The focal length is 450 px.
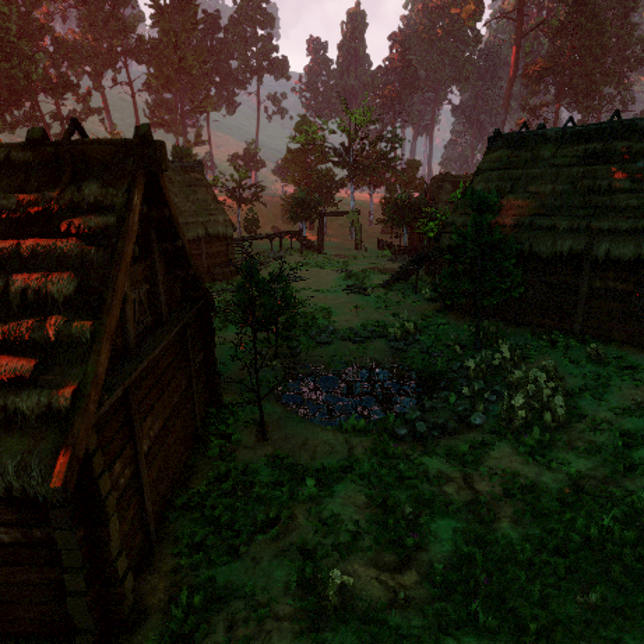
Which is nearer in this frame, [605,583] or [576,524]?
[605,583]

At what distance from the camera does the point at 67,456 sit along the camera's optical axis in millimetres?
5667

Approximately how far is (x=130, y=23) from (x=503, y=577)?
68263 millimetres

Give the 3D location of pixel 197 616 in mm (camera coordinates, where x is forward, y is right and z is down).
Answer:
(7255, -2048, 4803)

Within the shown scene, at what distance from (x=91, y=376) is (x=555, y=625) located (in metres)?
7.59

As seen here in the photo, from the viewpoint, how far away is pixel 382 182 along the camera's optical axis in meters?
60.1

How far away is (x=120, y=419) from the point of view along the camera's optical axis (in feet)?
25.1

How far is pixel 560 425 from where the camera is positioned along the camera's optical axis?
13.0 metres

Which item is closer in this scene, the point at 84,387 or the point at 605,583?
the point at 84,387

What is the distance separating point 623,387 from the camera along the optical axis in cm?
1397

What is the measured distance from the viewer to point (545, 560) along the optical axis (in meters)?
7.97

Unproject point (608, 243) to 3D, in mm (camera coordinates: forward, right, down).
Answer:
(15890, 9809, -2711)

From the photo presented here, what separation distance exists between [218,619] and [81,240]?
21.9ft

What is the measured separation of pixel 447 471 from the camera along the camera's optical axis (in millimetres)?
11064

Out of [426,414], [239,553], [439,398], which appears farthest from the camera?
[439,398]

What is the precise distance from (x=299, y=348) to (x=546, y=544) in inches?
481

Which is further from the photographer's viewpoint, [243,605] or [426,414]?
[426,414]

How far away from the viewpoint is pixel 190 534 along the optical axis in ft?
30.1

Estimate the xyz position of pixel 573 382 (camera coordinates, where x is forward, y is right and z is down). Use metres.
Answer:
(14.93, 8.09, 1.93)

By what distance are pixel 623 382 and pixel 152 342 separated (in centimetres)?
1378

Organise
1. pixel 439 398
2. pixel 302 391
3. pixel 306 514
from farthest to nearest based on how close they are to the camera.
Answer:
pixel 302 391 → pixel 439 398 → pixel 306 514

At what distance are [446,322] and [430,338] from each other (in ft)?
4.33

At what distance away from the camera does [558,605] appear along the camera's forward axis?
7060mm
